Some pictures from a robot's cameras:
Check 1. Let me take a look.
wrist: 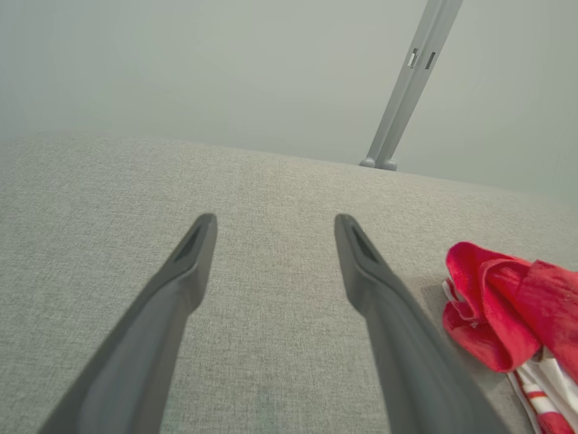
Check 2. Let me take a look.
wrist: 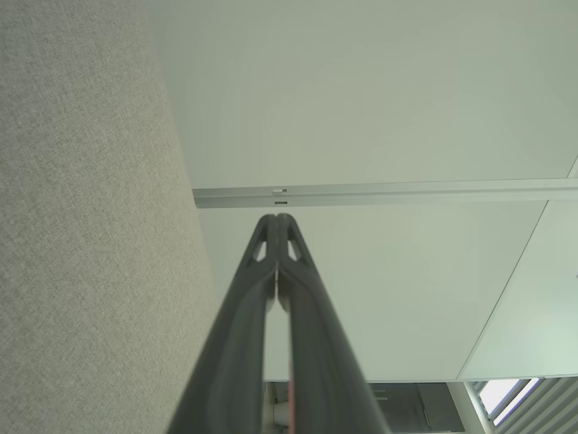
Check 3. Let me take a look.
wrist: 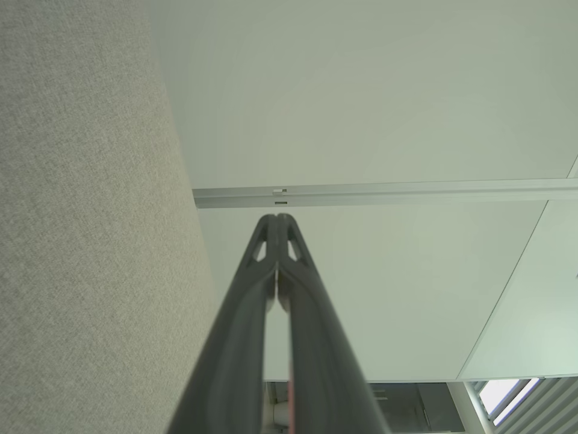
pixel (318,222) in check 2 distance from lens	32.8 inches
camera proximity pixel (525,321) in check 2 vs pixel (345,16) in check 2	pixel (345,16) in check 2
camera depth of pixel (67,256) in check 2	6.7 inches
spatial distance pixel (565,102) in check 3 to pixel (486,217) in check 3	11.9 inches
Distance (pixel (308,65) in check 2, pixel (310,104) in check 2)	3.1 inches
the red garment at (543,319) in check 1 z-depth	7.4 inches
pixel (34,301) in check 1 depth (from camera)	6.9 inches
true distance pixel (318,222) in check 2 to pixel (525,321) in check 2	30.7 inches
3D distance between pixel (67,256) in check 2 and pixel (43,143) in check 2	2.7 inches
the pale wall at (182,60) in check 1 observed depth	23.2 inches
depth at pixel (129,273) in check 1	8.1 inches
